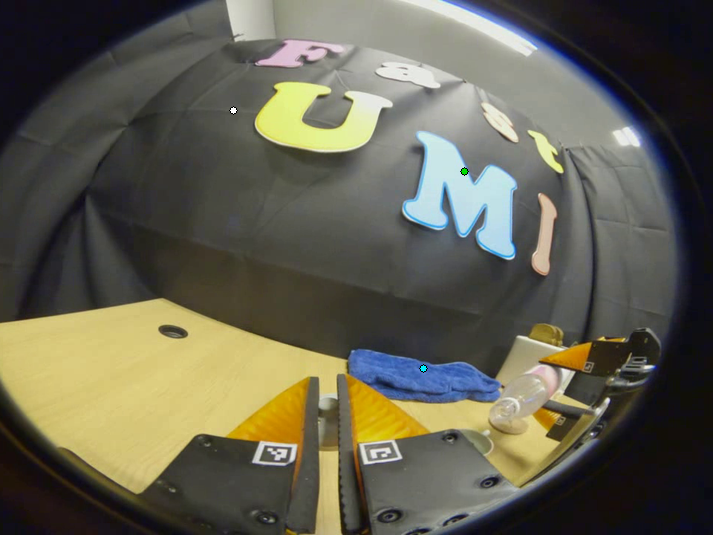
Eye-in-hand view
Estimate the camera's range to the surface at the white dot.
~0.449 m
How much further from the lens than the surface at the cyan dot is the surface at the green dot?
~0.106 m
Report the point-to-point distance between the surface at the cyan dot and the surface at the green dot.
~0.597 m
